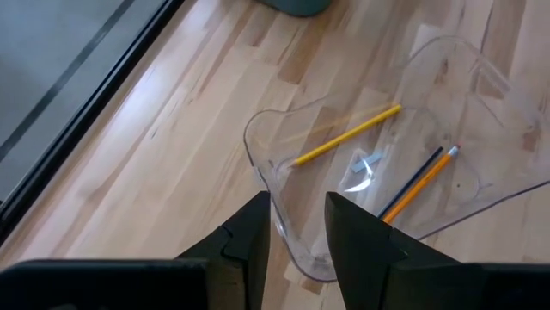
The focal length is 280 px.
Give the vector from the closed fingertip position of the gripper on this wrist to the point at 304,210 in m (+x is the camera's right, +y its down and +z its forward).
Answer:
(0.024, 0.047, 0.237)

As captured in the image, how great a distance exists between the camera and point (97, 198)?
1.259 feet

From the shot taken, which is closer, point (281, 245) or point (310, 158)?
point (281, 245)

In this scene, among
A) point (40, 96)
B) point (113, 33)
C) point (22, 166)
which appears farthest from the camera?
point (113, 33)

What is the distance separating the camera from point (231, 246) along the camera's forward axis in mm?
64

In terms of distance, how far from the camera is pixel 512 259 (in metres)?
0.300

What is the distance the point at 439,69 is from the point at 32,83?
7.392 ft

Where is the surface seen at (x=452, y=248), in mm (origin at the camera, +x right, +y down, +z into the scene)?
(198, 102, 311)

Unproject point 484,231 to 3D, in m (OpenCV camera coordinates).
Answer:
(0.236, 0.084, 0.313)

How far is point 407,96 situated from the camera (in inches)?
15.32

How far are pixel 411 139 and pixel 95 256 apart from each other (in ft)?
1.433

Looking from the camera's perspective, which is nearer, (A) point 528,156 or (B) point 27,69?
(A) point 528,156

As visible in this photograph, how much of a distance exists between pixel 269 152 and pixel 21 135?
1.910 meters

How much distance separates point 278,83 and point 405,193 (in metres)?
0.235

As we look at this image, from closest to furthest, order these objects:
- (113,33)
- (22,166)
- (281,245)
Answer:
(281,245) < (22,166) < (113,33)

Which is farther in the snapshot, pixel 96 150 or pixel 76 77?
pixel 76 77

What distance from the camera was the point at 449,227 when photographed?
31.9 centimetres

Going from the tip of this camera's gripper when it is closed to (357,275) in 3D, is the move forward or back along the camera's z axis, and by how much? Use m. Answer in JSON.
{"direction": "back", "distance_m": 0.030}

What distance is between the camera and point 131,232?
1.183 feet

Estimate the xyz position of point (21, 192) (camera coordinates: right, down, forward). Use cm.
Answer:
(-36.1, 4.9, 38.9)

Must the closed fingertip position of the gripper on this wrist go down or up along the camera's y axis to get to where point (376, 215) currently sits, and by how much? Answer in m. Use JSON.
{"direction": "down", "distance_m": 0.051}

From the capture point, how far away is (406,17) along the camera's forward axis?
0.442 meters

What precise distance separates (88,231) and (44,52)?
2114 millimetres

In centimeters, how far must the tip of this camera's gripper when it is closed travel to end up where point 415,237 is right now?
26.8

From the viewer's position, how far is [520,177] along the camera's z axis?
1.085 feet

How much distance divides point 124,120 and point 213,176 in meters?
0.179

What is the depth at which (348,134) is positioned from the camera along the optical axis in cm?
37.3
